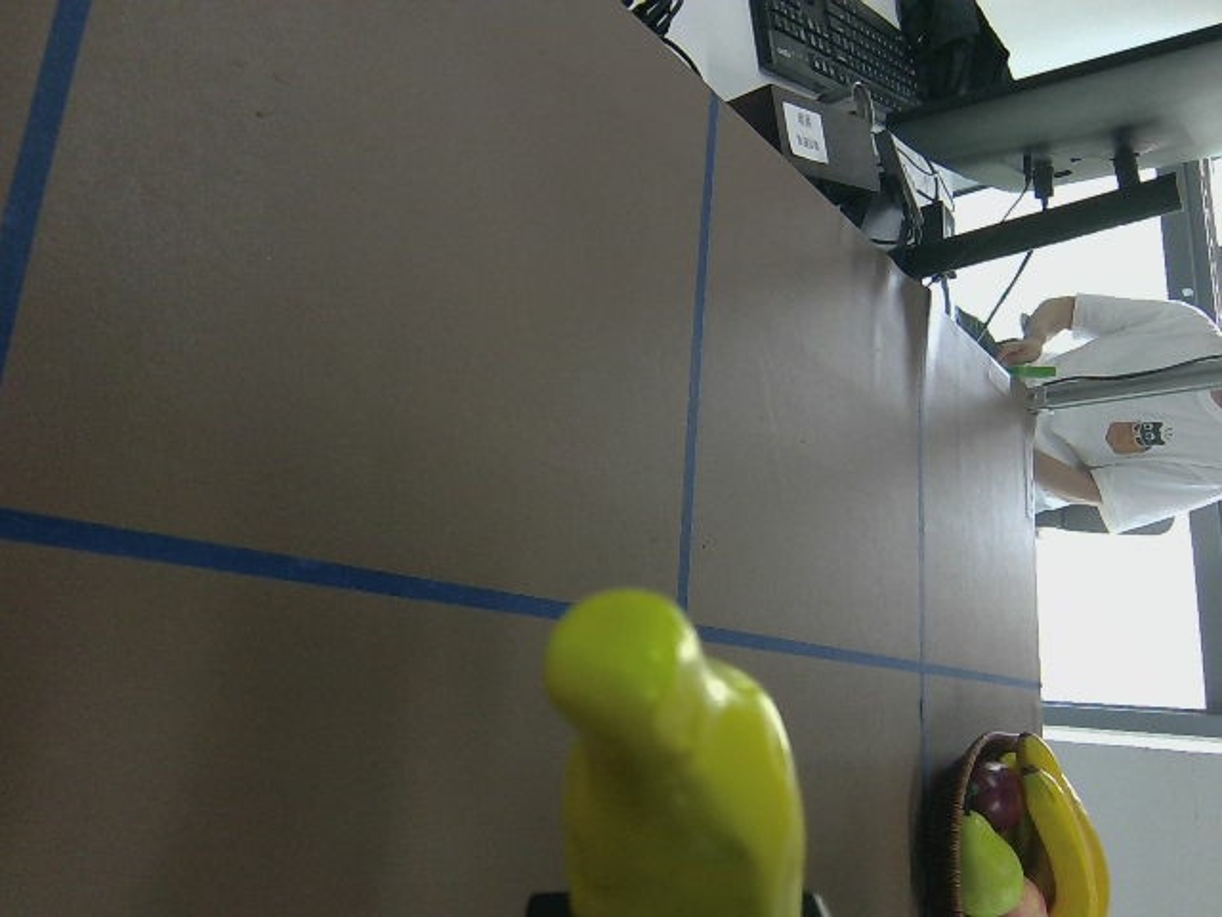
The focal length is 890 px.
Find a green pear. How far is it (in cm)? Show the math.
Position in the image: (990, 868)
Edges: (961, 864), (1020, 864)
Span in pixels = 1020 - 961 = 59 px
Actual span ~ 5.5 cm
Distance from the camera = focal length * actual span / span in pixels = 890 * 5.5 / 59 = 83.0 cm
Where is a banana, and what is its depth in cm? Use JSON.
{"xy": [1051, 807], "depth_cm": 84.1}
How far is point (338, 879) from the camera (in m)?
0.37
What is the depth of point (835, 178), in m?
0.92
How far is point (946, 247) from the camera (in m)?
1.07
